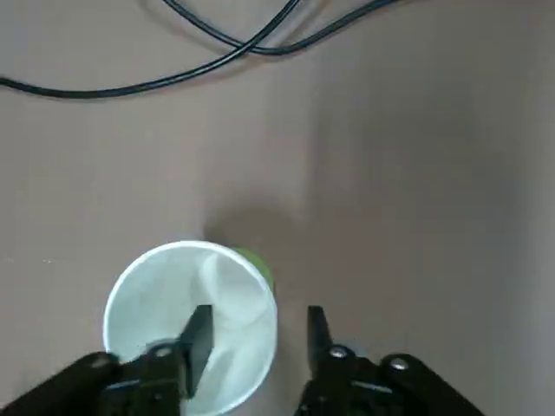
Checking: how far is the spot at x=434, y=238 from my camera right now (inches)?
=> Looks like 8.7 inches.
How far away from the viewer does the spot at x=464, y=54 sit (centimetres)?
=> Depth: 22.2 centimetres.
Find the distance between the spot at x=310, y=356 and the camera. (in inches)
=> About 4.9 inches.
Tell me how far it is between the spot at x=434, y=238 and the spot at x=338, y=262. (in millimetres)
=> Roughly 65 millimetres in a straight line.
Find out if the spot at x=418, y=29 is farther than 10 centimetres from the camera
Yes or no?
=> yes
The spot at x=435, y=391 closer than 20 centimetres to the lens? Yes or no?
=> yes
